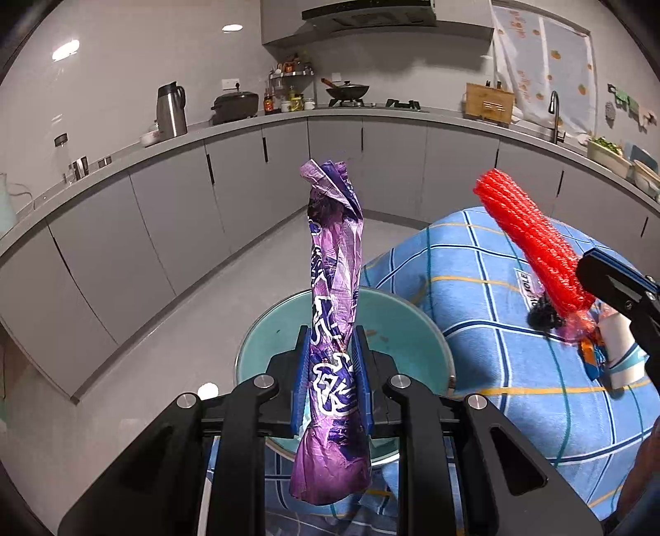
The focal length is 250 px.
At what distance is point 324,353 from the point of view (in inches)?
4.07

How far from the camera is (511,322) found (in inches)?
8.87

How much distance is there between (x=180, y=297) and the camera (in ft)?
3.634

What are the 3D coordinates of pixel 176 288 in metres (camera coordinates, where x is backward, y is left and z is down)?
(-1.060, 0.736, 0.085)

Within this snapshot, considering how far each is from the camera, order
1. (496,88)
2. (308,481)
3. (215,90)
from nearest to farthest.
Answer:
1. (308,481)
2. (496,88)
3. (215,90)

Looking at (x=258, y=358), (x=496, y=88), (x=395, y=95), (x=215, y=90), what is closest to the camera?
(x=258, y=358)

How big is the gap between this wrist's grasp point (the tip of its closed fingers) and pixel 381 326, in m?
0.213

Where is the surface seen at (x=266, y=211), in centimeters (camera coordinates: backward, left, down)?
(-148.7, 38.7, -36.3)

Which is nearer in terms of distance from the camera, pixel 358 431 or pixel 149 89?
pixel 358 431

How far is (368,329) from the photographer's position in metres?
0.343

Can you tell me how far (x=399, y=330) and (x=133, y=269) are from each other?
1.038 m

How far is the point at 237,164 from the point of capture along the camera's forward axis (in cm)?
116.9

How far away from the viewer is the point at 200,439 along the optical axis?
0.184 ft

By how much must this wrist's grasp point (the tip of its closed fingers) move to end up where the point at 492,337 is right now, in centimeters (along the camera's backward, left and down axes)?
(-8.0, -16.1, 3.1)

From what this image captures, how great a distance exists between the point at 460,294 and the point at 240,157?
1.249 meters

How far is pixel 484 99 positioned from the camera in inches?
47.28

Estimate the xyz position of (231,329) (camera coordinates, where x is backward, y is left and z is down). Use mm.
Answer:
(-1026, 428, 253)

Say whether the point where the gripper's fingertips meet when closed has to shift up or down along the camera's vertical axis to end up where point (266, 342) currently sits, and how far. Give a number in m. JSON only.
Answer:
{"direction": "down", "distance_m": 0.049}

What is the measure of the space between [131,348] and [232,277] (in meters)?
0.673

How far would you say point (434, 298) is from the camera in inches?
11.34

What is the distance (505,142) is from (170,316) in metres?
1.967

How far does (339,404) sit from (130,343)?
124.6 centimetres

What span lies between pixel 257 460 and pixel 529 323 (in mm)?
304

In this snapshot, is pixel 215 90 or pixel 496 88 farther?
pixel 215 90

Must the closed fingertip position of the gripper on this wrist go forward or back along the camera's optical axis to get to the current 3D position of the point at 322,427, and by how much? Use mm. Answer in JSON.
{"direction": "back", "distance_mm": 45}

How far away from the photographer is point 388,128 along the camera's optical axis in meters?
1.316
